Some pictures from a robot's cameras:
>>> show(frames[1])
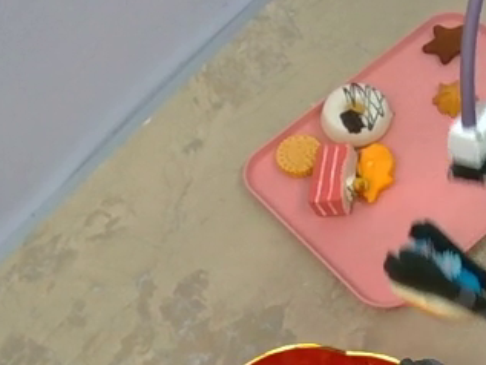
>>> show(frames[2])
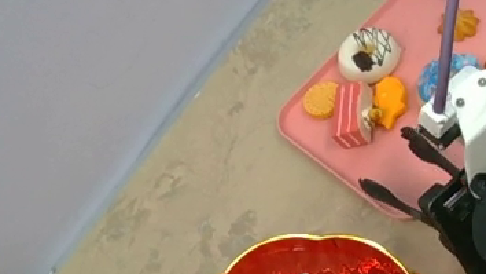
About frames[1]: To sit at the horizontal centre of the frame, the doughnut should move left.
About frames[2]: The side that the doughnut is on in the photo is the right.
